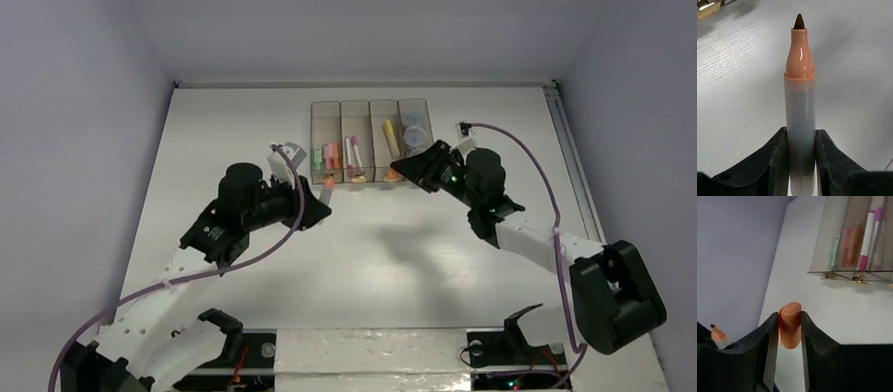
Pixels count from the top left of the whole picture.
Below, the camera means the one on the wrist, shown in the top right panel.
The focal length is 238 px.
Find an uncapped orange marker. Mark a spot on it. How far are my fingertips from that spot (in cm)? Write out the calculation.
Where the fingertips would meet: at (803, 133), depth: about 14.9 cm
Uncapped orange marker: at (800, 110), depth: about 11.5 cm
Forward = object depth - fingertip depth = 11.5 - 14.9 = -3.4 cm
Right of the fingertips: about 0.0 cm
Down from the fingertips: about -1.5 cm
Straight-line distance = sqrt(forward^2 + right^2 + down^2) = sqrt((-3.4)^2 + 0.0^2 + (-1.5)^2) = 3.7 cm
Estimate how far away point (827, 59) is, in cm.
40.8
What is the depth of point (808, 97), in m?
0.113
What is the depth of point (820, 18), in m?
0.418
